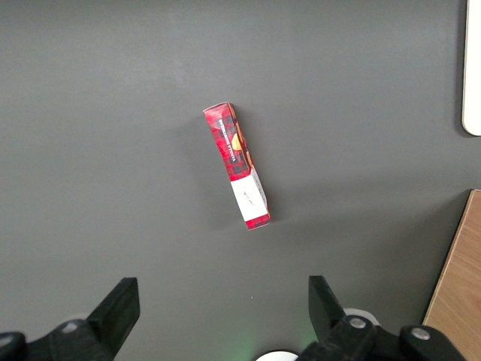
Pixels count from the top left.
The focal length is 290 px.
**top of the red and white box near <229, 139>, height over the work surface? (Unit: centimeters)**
10.4 cm

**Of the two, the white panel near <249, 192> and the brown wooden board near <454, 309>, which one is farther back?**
the brown wooden board

